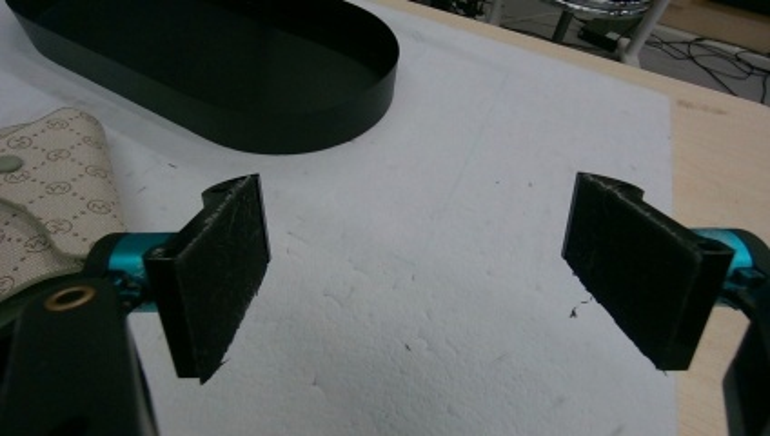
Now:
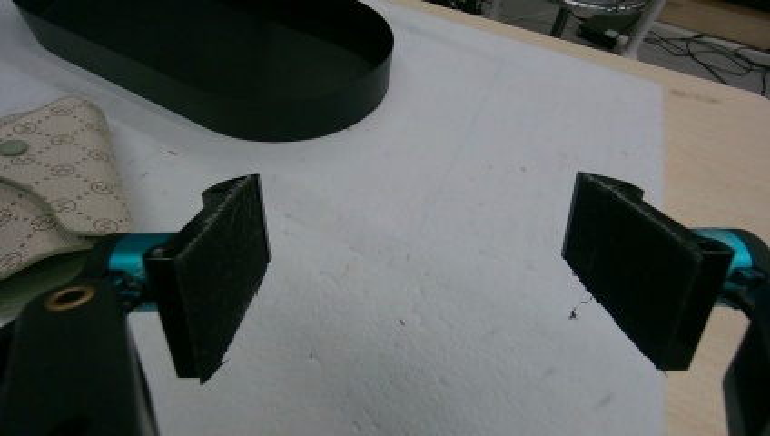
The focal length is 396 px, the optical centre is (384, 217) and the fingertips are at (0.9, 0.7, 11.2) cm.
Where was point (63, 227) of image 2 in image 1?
[58, 250]
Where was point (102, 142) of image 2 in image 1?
[100, 156]
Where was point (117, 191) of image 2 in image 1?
[114, 209]
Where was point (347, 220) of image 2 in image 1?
[351, 238]
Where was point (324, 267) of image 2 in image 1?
[327, 288]
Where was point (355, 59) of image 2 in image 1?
[360, 68]
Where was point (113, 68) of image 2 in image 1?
[111, 76]
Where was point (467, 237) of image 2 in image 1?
[474, 256]
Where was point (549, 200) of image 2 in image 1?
[557, 217]
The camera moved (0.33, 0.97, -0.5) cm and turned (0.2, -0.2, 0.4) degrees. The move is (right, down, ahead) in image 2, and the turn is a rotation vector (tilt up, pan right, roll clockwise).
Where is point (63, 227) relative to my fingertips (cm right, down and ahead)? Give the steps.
Same point in image 1: (58, 250)
Lens distortion: small
Without the rotation = (58, 250) rotated by (-0.2, 0.2, -0.4) degrees = (60, 254)
Disparity in y = 254 − 227 = 27 px
Pixels from centre = 254 − 217 = 37 px
Depth = (focal length × move down − pixels from centre × move ahead) / disparity = (396 × 0.97 − 37 × (-0.5)) / 27 = (384.12 − (-18.5)) / 27 = 402.62 / 27 = 14.9 cm
Right of the camera = (x − centre x) × depth / focal length = (63 − 384) × 14.9 / 396 = -12.1 cm
Down from the camera = (y − centre y) × depth / focal length = (227 − 217) × 14.9 / 396 = 0.4 cm
Offset = (right, down, depth) − fingertips = (-12.1, 0.4, 14.9) − (0.9, 0.7, 11.2) = (-13.0, -0.3, 3.7) cm
Between the fingers? no
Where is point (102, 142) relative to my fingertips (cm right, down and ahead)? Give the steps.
Same point in image 1: (100, 156)
Lens distortion: small
Without the rotation = (100, 156) rotated by (-0.2, 0.2, -0.4) degrees = (102, 160)
Disparity in y = 160 − 142 = 18 px
Pixels from centre = 160 − 217 = -57 px
Depth = (focal length × move down − pixels from centre × move ahead) / disparity = (396 × 0.97 − (-57) × (-0.5)) / 18 = (384.12 − 28.5) / 18 = 355.62 / 18 = 19.8 cm
Right of the camera = (x − centre x) × depth / focal length = (102 − 384) × 19.8 / 396 = -14.1 cm
Down from the camera = (y − centre y) × depth / focal length = (142 − 217) × 19.8 / 396 = -3.8 cm
Offset = (right, down, depth) − fingertips = (-14.1, -3.8, 19.8) − (0.9, 0.7, 11.2) = (-15.0, -4.5, 8.6) cm
Between the fingers? no
